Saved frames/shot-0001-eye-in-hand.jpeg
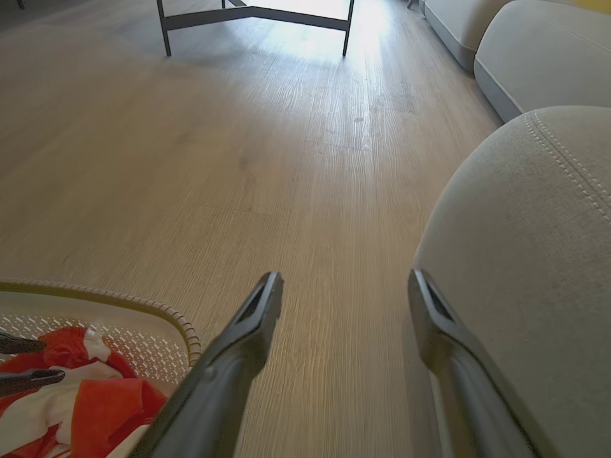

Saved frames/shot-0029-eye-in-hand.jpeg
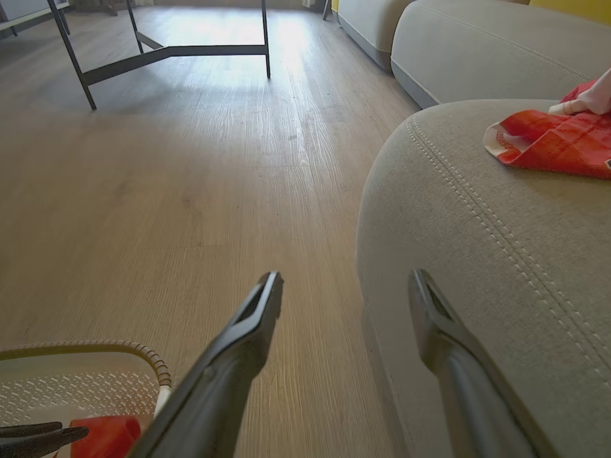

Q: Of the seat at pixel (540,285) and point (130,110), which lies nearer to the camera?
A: the seat at pixel (540,285)
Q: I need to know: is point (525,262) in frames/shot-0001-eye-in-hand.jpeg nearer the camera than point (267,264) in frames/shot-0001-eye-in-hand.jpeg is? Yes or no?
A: yes
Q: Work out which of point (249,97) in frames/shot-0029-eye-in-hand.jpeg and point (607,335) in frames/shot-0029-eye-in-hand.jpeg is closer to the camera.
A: point (607,335) in frames/shot-0029-eye-in-hand.jpeg
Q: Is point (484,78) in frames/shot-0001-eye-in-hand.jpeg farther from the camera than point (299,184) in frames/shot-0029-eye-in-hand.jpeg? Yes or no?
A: yes
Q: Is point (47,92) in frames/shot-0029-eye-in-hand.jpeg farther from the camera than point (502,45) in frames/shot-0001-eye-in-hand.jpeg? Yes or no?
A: yes
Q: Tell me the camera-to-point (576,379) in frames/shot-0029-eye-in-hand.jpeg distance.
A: 12.6 cm
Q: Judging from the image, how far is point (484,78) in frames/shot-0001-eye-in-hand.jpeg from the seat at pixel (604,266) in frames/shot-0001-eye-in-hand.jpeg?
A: 125.9 cm
